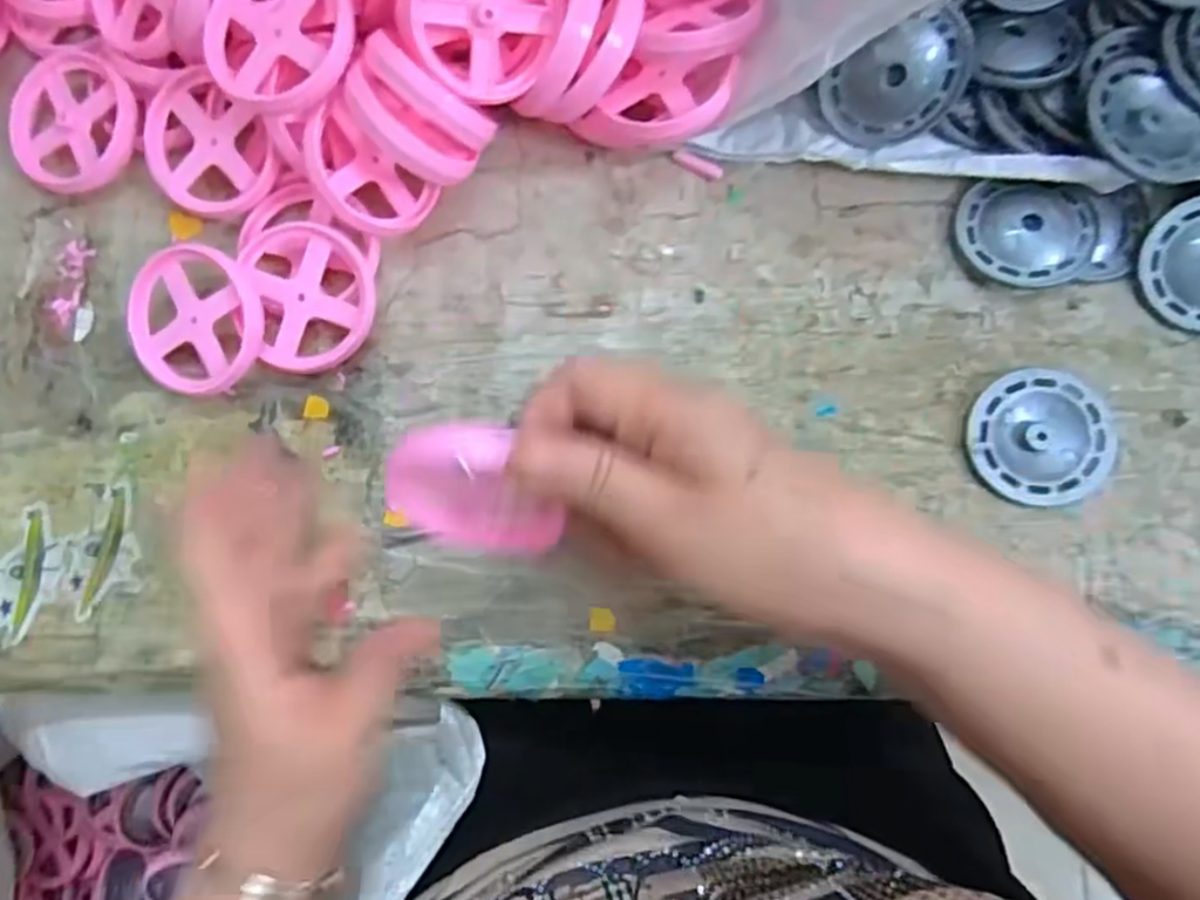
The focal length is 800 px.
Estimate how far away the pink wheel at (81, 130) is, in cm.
37.9
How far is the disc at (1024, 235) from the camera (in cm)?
35.1
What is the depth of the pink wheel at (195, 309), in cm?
35.9
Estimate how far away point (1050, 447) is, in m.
0.337
